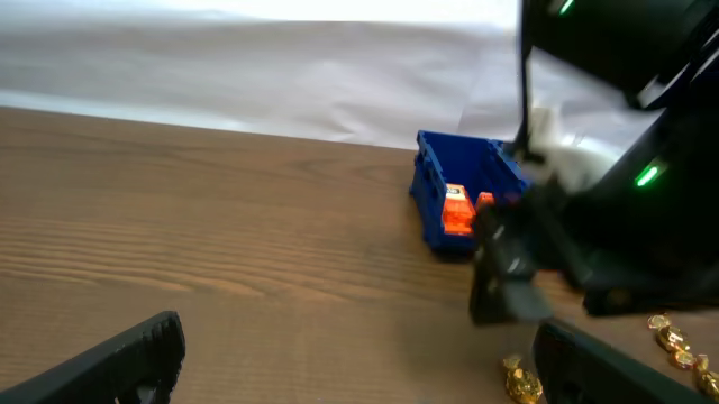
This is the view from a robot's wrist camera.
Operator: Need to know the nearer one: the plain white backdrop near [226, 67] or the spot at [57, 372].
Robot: the spot at [57, 372]
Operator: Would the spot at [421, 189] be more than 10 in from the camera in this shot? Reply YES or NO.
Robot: YES
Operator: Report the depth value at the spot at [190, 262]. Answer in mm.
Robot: 348 mm
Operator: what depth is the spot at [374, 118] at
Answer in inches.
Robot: 24.3 in
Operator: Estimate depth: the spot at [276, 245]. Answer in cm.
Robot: 38.4 cm
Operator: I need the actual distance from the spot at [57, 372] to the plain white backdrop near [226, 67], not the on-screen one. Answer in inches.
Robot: 22.9 in
